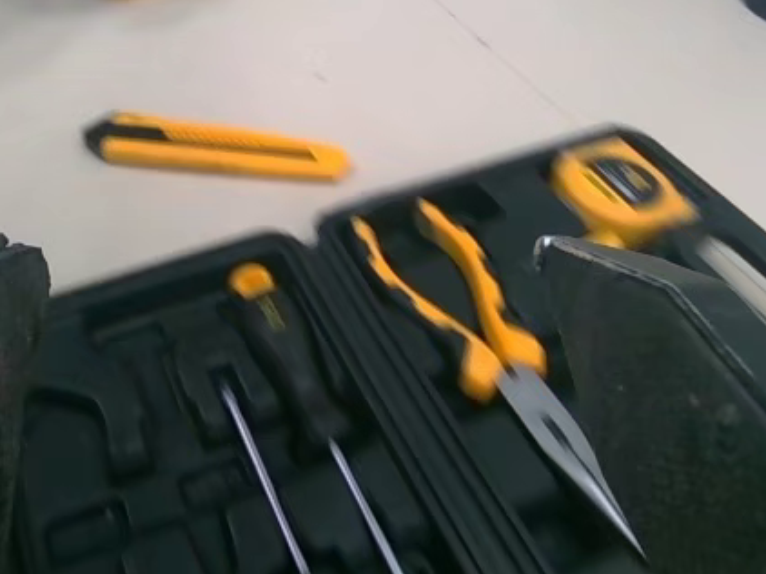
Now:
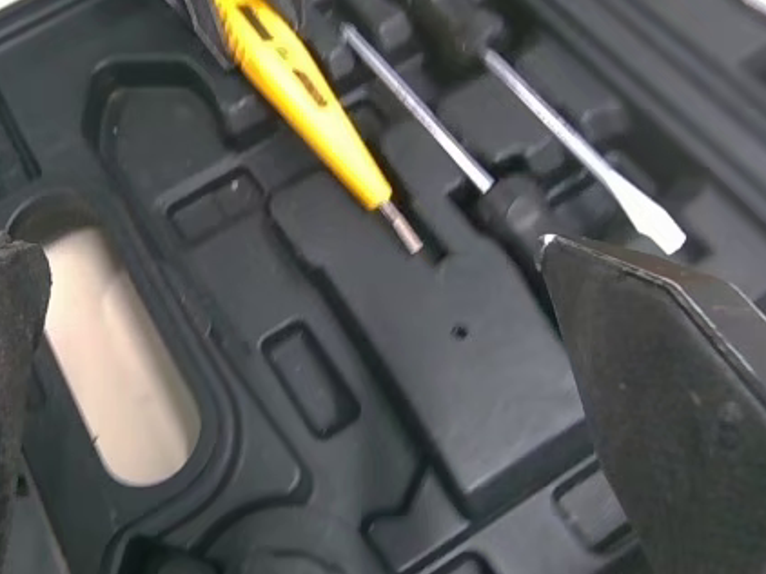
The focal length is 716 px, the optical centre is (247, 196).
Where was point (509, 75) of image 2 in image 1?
[344, 469]
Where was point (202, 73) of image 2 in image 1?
[104, 412]
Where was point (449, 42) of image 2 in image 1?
[305, 427]
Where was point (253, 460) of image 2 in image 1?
out of view
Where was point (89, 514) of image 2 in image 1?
out of view
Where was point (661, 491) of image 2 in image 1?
on the gripper
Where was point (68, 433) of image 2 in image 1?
out of view
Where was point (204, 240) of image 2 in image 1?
[66, 566]
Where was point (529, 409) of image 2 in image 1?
out of view
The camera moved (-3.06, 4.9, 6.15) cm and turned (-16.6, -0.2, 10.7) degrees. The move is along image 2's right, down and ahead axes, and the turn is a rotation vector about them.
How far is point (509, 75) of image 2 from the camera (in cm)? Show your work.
In image 1: (344, 469)
Lens distortion: small
Corrected for the turn = (344, 469) rotated by (16.6, 0.2, -10.7) degrees = (368, 230)
Disparity in y = 230 - 75 = 155 px
Pixels from centre = 230 - 196 = 34 px
Depth = (focal length * move down - pixels from centre * move ahead) / disparity = (716 * 4.9 - 34 * 6.15) / 155 = (3508.4 - 209.1) / 155 = 3299.3 / 155 = 21.3 cm
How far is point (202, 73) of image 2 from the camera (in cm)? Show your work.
In image 1: (104, 412)
Lens distortion: small
Corrected for the turn = (104, 412) rotated by (16.6, 0.2, -10.7) degrees = (135, 221)
Disparity in y = 221 - 73 = 148 px
Pixels from centre = 221 - 196 = 25 px
Depth = (focal length * move down - pixels from centre * move ahead) / disparity = (716 * 4.9 - 25 * 6.15) / 148 = (3508.4 - 153.75) / 148 = 3354.65 / 148 = 22.7 cm
